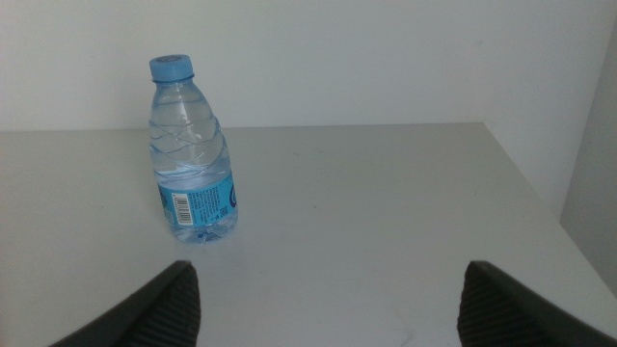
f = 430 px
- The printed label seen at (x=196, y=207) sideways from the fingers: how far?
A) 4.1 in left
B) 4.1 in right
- A
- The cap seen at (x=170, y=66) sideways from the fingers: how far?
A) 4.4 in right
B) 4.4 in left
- B
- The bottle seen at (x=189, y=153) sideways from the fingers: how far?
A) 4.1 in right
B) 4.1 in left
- B
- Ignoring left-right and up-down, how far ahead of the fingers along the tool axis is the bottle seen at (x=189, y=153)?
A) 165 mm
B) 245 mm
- B
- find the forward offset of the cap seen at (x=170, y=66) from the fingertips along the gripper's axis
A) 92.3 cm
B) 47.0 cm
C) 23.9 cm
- C
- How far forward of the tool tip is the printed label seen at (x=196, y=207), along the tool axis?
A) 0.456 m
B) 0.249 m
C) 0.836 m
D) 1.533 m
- B
